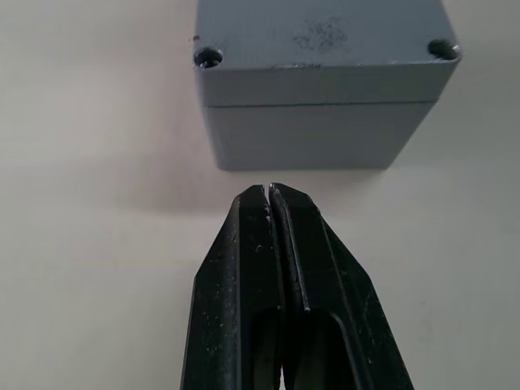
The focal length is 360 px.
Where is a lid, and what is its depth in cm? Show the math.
Pixel: (324, 16)
Edge pixels: (198, 9), (439, 2)
Apparent size = √((439 − 198)² + (9 − 2)²) = 241 px
True size ≈ 7.3 cm
Distance from the camera = focal length × true size ÷ apparent size = 360 × 7.3 ÷ 241 = 10.9 cm
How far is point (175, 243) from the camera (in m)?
0.14
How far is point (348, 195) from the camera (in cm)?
14.2
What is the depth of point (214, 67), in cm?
10.0
